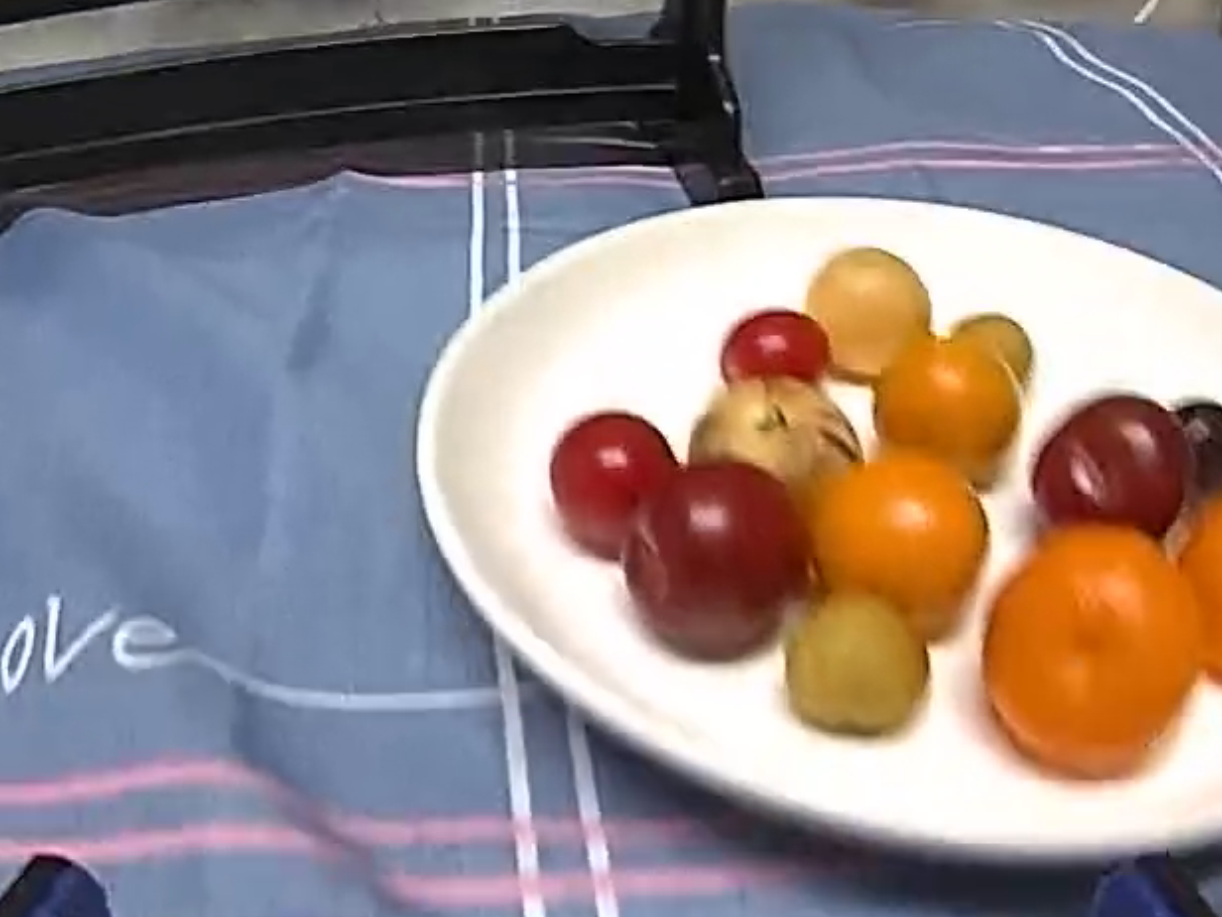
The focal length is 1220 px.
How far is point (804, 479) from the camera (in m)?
0.264
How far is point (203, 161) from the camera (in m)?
0.445
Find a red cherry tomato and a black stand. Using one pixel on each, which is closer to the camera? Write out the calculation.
Red cherry tomato: at (611, 461), depth ≈ 26.9 cm
Black stand: at (655, 94), depth ≈ 45.8 cm
Comparison: 26.9 < 45.8
Answer: red cherry tomato
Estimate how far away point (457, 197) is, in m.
0.460
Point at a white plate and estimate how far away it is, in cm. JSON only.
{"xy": [611, 326], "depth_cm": 34.1}
